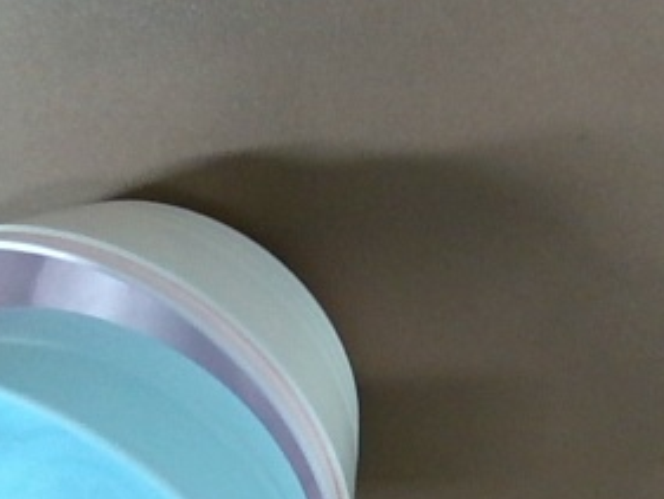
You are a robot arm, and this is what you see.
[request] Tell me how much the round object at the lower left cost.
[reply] The photo can't show what the round object cost, so I can't tell.
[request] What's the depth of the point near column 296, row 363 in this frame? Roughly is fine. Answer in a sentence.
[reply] In this image, the depth of the point near column 296, row 363 is roughly 7 inches.
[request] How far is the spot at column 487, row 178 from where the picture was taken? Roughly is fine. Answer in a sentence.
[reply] The spot at column 487, row 178 appears at a camera distance of 7 inches.
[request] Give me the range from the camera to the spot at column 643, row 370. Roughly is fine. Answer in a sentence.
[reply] The spot at column 643, row 370 has a depth from the camera of 8 inches.
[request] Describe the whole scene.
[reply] A round object with a pale outer wall, a shiny metallic ring and a light blue inner area sits in the lower left corner, partly out of frame. The rest of the view is a plain brownish-grey surface, with a soft dark shadow spreading to the right of the object.
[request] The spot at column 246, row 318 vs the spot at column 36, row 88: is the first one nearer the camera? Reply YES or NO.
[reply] YES
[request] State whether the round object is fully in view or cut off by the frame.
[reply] It is cut off by the left and bottom edges of the frame.
